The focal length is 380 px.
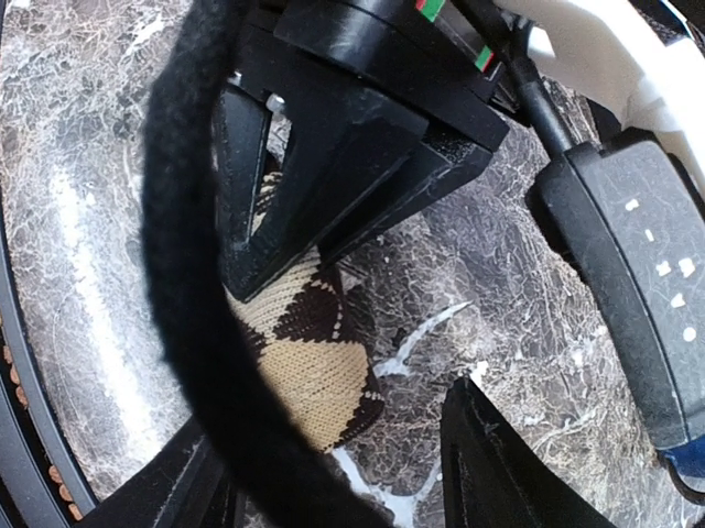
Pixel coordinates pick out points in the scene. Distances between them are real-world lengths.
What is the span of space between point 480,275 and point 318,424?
0.11 metres

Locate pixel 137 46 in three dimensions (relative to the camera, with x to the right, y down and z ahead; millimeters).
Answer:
(-97, -104, 141)

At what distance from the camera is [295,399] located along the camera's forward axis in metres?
0.10

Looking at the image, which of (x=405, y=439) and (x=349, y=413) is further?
(x=405, y=439)

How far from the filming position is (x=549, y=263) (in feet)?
0.63

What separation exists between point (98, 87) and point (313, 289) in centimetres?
13.6

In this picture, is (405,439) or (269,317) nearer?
(269,317)

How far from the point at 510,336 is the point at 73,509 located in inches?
8.46

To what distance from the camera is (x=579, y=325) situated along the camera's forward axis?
193 mm

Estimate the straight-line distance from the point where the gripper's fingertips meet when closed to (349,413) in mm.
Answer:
26

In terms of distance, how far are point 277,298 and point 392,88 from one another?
6.6 cm

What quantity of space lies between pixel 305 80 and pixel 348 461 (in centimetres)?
13.6

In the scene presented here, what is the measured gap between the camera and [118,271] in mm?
125

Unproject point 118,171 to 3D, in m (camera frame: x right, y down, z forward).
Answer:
(-0.090, -0.038, 0.131)

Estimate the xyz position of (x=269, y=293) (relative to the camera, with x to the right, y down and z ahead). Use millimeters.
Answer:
(-21, 8, 106)

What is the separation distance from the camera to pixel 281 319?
0.10 metres

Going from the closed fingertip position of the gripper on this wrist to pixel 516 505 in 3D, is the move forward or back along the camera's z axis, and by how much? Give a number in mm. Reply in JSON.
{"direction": "back", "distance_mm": 40}

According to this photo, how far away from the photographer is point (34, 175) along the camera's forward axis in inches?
4.66

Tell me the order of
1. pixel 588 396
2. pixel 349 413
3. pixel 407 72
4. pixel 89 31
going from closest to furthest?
pixel 407 72
pixel 349 413
pixel 89 31
pixel 588 396

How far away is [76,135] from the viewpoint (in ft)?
0.42

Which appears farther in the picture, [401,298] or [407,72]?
[401,298]

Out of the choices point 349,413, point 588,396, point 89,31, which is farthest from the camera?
point 588,396

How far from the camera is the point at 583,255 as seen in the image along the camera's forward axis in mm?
47

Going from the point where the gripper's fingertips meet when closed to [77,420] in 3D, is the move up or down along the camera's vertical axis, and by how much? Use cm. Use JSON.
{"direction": "down", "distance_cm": 2.8}

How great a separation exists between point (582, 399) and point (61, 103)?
0.32 metres

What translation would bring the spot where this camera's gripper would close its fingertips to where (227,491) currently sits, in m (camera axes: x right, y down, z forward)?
(-0.024, 0.016, -0.016)

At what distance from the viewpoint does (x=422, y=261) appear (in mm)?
165
